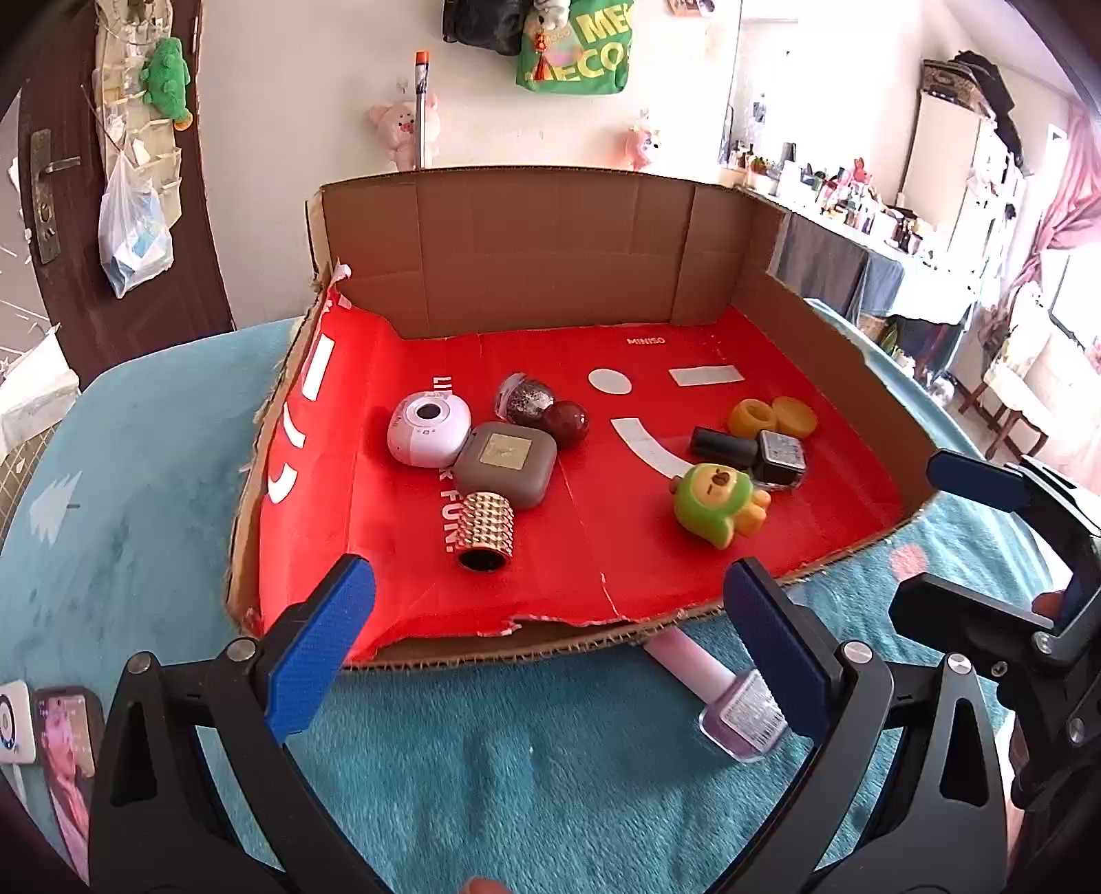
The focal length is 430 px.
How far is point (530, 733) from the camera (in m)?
0.141
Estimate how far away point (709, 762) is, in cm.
13.1
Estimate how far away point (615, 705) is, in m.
0.151
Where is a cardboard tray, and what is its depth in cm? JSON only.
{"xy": [449, 249], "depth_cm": 28.5}
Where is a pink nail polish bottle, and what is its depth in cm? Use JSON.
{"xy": [743, 721], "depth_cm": 12.9}
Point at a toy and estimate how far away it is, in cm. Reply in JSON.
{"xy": [396, 119], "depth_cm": 86.0}
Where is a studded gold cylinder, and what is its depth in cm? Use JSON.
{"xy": [483, 547], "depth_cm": 18.0}
